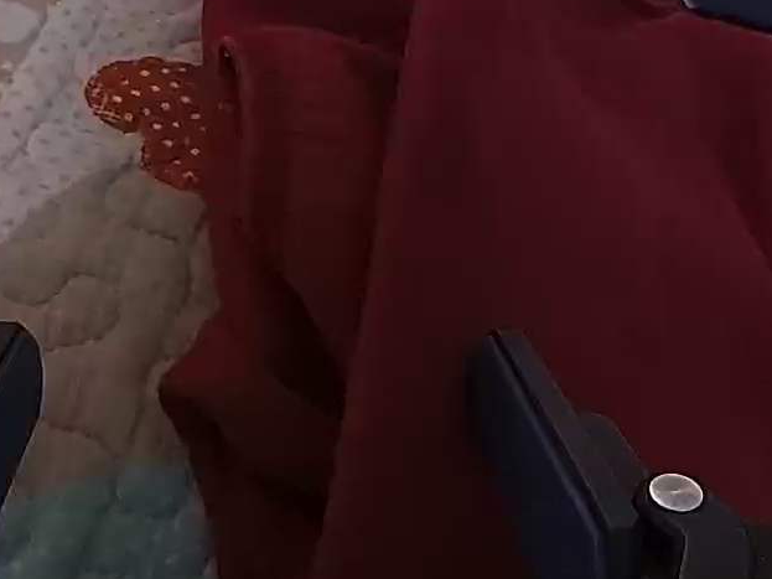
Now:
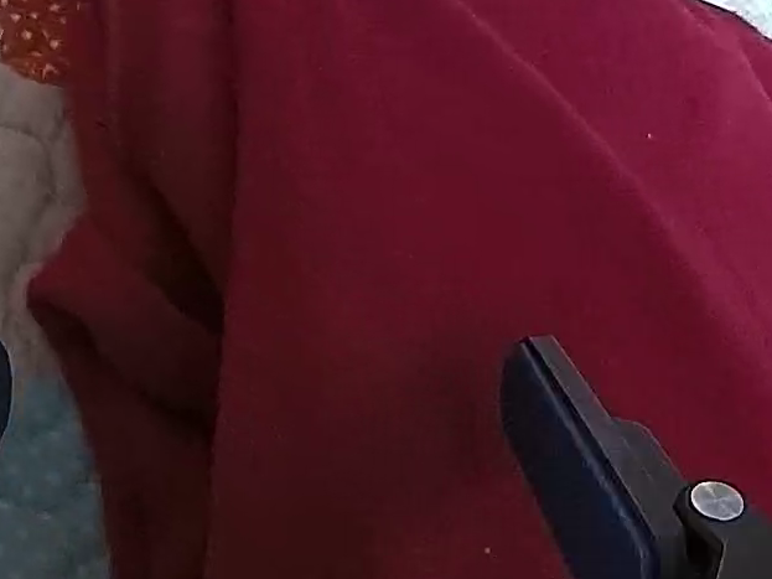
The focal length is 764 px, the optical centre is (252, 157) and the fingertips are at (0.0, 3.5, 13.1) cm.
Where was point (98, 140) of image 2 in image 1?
[232, 238]
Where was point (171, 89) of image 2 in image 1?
[305, 187]
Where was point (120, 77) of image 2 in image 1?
[253, 174]
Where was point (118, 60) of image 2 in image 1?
[251, 157]
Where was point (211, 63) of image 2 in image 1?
[349, 162]
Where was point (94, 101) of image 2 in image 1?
[229, 200]
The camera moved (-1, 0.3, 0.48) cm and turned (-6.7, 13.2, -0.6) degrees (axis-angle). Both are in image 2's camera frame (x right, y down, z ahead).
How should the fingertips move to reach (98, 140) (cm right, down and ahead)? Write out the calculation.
Match in image 1: (232, 238)
Lens distortion: small
With the camera's turn undone = (232, 238) rotated by (6.7, -13.2, 0.6) degrees = (52, 148)
Disparity in x = 52 - 98 = -46 px
Pixels from centre = 52 - 252 = -200 px
Depth = (focal length * move right - pixels from centre * move ahead) / disparity = (764 * (-1) - (-200) * 0.48) / (-46) = (-764 - (-96)) / (-46) = -668 / (-46) = 14.5 cm
Right of the camera = (x - centre x) * depth / focal length = (98 - 252) * 14.5 / 764 = -2.9 cm
Down from the camera = (y - centre y) * depth / focal length = (140 - 157) * 14.5 / 764 = -0.3 cm
From the fingertips = (right, down, depth) - fingertips = (-2.9, -0.3, 14.5) - (0.0, 3.5, 13.1) = (-2.9, -3.8, 1.4) cm
Would the fingertips close on that exact spot? no
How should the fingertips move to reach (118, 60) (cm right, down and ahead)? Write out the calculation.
Match in image 1: (251, 157)
Lens distortion: small
With the camera's turn undone = (251, 157) rotated by (6.7, -13.2, 0.6) degrees = (71, 65)
Disparity in x = 71 - 118 = -47 px
Pixels from centre = 71 - 252 = -181 px
Depth = (focal length * move right - pixels from centre * move ahead) / disparity = (764 * (-1) - (-181) * 0.48) / (-47) = (-764 - (-86.88)) / (-47) = -677.12 / (-47) = 14.4 cm
Right of the camera = (x - centre x) * depth / focal length = (118 - 252) * 14.4 / 764 = -2.5 cm
Down from the camera = (y - centre y) * depth / focal length = (60 - 157) * 14.4 / 764 = -1.8 cm
From the fingertips = (right, down, depth) - fingertips = (-2.5, -1.8, 14.4) - (0.0, 3.5, 13.1) = (-2.5, -5.3, 1.3) cm
Would the fingertips close on that exact spot? no
